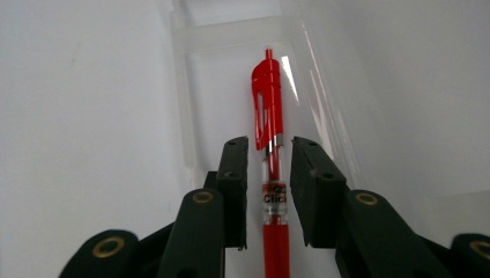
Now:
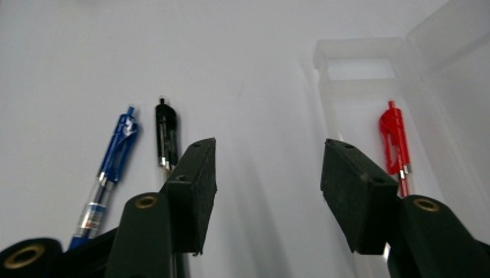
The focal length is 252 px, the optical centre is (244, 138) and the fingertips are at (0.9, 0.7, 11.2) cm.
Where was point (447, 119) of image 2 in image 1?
[330, 67]
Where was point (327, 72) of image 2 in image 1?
[189, 13]
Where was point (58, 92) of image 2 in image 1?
out of view
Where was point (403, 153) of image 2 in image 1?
[275, 120]
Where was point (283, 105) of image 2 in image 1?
[130, 69]
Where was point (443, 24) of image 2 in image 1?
out of view
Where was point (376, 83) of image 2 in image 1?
[253, 25]
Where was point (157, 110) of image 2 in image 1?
out of view
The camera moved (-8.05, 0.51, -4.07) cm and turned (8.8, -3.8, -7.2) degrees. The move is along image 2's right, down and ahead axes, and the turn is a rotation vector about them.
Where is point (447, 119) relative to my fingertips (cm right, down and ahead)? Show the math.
Same point in image 1: (330, 67)
Lens distortion: small
Without the rotation = (330, 67) rotated by (-8.8, 3.8, 7.2) degrees = (352, 118)
Shift in x = 352 - 447 = -95 px
Pixels from centre = 352 - 244 = 108 px
Depth = (focal length * move right - pixels from centre * move ahead) / shift = (252 * (-8.05) - 108 * (-4.07)) / (-95) = (-2028.6 - (-439.56)) / (-95) = -1589.04 / (-95) = 16.7 cm
Right of the camera ≈ 13.6 cm
Down from the camera ≈ -1.3 cm
Offset = (right, down, depth) - fingertips = (13.6, -1.3, 16.7) - (0.9, 0.7, 11.2) = (12.7, -2.0, 5.5) cm
Between the fingers? no
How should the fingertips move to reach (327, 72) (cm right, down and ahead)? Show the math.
Same point in image 1: (189, 13)
Lens distortion: small
Without the rotation = (189, 13) rotated by (-8.8, 3.8, 7.2) degrees = (222, 55)
Shift in x = 222 - 327 = -105 px
Pixels from centre = 222 - 244 = -22 px
Depth = (focal length * move right - pixels from centre * move ahead) / shift = (252 * (-8.05) - (-22) * (-4.07)) / (-105) = (-2028.6 - 89.54) / (-105) = -2118.14 / (-105) = 20.2 cm
Right of the camera = (x - centre x) * depth / focal length = (327 - 244) * 20.2 / 252 = 6.7 cm
Down from the camera = (y - centre y) * depth / focal length = (72 - 138) * 20.2 / 252 = -5.3 cm
Offset = (right, down, depth) - fingertips = (6.7, -5.3, 20.2) - (0.9, 0.7, 11.2) = (5.8, -6.0, 9.0) cm
Between the fingers? no
